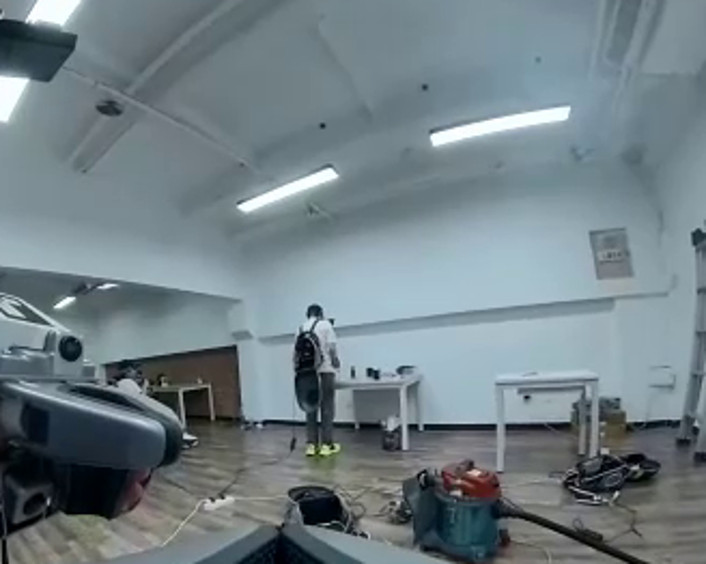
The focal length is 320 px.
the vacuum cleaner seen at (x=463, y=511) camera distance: 127.1 cm.
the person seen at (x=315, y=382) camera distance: 343.2 cm.
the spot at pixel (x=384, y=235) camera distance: 453.6 cm.
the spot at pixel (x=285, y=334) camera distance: 492.3 cm.
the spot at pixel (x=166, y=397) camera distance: 513.6 cm.
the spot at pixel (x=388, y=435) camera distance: 321.4 cm.
